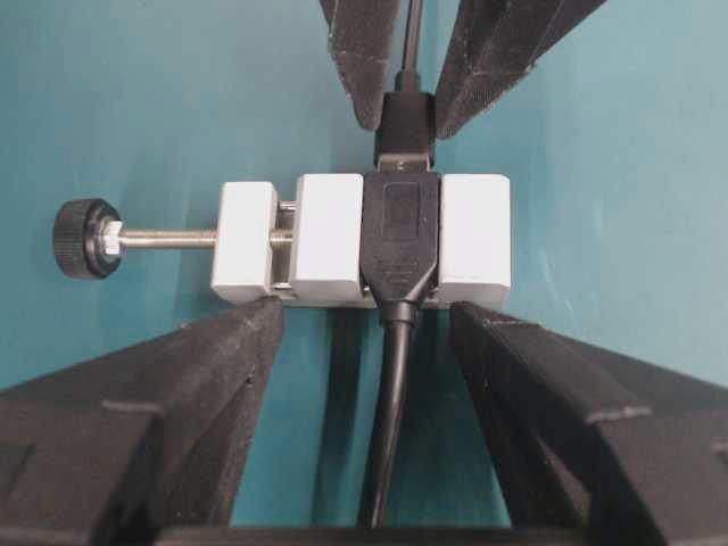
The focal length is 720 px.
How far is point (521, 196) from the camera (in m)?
0.175
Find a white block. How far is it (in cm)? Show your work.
Location: (327, 226)
Edges: (325, 300), (327, 174)
Span in the image = √((327 − 325)² + (300 − 174)²) = 126 px
Real span ≈ 2.7 cm
Depth = focal length × real span ÷ span in the image = 720 × 2.7 ÷ 126 = 15.4 cm
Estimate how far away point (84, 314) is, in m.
0.178
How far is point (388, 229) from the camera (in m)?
0.149
